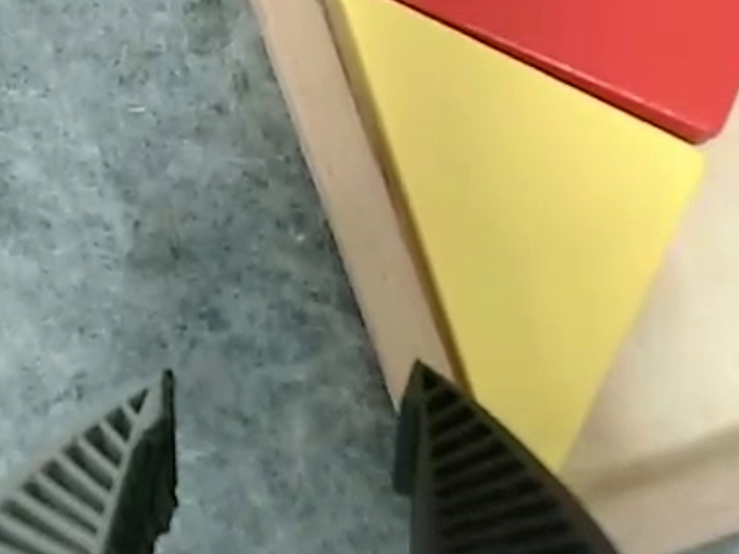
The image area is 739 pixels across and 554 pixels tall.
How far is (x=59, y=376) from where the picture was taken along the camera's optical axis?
140mm

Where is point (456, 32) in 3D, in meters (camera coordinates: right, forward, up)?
(0.014, 0.143, 0.039)

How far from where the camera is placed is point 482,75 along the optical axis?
142 mm

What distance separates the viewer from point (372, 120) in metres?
0.146

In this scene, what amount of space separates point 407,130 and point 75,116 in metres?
0.054

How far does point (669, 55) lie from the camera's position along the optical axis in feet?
0.475

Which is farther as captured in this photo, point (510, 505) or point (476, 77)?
point (476, 77)

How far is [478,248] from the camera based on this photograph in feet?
0.462

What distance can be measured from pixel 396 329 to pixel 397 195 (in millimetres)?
22

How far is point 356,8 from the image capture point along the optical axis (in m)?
0.142

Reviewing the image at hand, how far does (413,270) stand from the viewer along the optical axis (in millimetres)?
142

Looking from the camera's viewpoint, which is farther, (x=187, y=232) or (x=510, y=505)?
(x=187, y=232)

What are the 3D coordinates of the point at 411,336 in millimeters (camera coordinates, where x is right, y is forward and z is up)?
(7, 141, -9)

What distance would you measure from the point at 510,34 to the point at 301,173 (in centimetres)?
4.0

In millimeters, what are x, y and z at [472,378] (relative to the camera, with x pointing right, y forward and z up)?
(16, 141, -16)

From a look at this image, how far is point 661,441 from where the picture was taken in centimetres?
14.6

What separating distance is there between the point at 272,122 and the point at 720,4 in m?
0.073

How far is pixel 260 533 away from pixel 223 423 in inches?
0.72

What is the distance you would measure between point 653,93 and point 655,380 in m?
0.045

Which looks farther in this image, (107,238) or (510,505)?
(107,238)

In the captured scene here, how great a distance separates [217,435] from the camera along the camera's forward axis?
0.141 meters
